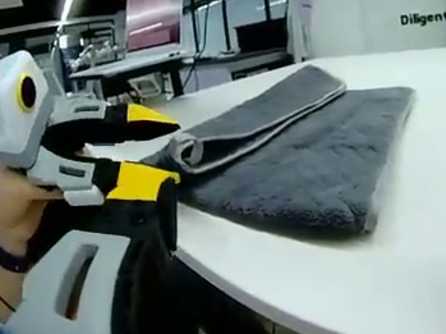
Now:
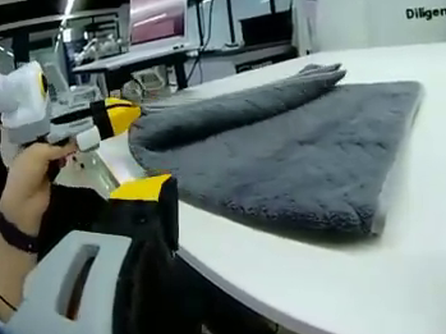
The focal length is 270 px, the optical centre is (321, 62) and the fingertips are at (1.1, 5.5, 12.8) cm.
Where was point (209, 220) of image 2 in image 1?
[207, 220]
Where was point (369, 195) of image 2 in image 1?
[363, 194]
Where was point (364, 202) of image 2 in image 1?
[358, 201]
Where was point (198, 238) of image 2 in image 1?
[197, 239]
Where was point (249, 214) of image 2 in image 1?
[247, 214]
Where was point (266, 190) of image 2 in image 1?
[263, 190]
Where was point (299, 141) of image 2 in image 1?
[294, 145]
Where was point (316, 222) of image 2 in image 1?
[312, 219]
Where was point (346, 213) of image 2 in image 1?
[341, 210]
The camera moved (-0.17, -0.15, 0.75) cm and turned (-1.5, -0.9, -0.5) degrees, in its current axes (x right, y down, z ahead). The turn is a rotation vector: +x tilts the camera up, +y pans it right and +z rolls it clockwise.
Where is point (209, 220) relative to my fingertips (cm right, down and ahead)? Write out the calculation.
Match in image 1: (207, 220)
Lens distortion: too large to triangulate
Depth ≈ 15.8 cm
Right of the camera ≈ -8.0 cm
Down from the camera ≈ 11.3 cm
From the fingertips = (right, down, depth) - fingertips = (-8.0, 11.3, 15.8) - (1.1, 5.5, 12.8) = (-9.1, 5.8, 3.0) cm
Between the fingers? no
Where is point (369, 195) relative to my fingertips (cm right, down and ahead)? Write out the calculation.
Match in image 1: (363, 194)
Lens distortion: too large to triangulate
Depth ≈ 14.9 cm
Right of the camera ≈ 3.0 cm
Down from the camera ≈ 8.1 cm
From the fingertips = (right, down, depth) - fingertips = (3.0, 8.1, 14.9) - (1.1, 5.5, 12.8) = (1.9, 2.6, 2.1) cm
Between the fingers? no
